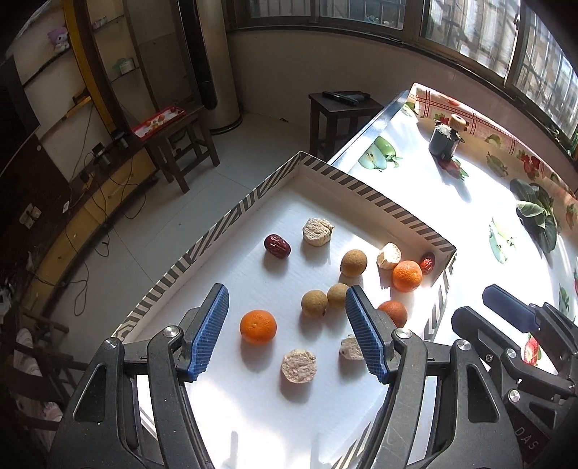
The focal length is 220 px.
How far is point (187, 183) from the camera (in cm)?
138.0
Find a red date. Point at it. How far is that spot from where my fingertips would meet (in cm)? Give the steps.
Where the fingertips would meet: pixel (285, 294), depth ≈ 13.1 cm
Red date: pixel (275, 245), depth ≈ 21.6 cm
Ahead = object depth − fingertip depth = 21.6 − 13.1 = 8.5 cm
Right of the fingertips ≈ -1.0 cm
Down from the fingertips ≈ -2.6 cm
Straight-line distance = √(ahead² + right² + down²) = √(8.5² + (-1.0)² + (-2.6)²) = 8.9 cm
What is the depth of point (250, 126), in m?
1.727
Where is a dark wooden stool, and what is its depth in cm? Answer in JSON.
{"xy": [157, 144], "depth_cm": 100.3}
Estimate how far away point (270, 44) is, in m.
1.143
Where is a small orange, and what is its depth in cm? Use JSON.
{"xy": [257, 326], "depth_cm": 16.9}
